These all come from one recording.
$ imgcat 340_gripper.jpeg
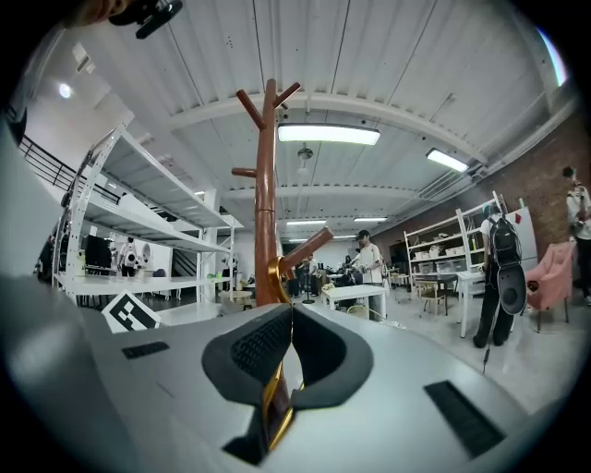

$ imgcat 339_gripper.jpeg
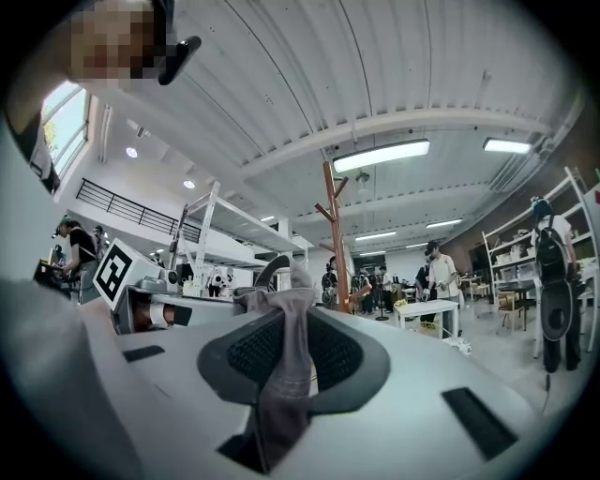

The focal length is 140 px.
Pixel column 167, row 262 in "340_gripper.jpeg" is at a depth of 3.05 m.
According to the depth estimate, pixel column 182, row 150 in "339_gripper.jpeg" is 1.39 m from the camera.
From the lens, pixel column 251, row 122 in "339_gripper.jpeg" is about 1.38 m away.
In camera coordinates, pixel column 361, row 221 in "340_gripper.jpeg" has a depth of 4.50 m.
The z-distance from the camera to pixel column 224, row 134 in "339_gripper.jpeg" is 1.48 m.
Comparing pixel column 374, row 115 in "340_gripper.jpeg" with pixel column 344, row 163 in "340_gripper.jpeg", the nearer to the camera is pixel column 374, row 115 in "340_gripper.jpeg".
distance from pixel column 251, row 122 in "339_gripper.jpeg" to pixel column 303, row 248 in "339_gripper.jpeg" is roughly 2.11 m
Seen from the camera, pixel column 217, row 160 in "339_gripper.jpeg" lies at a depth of 1.73 m.
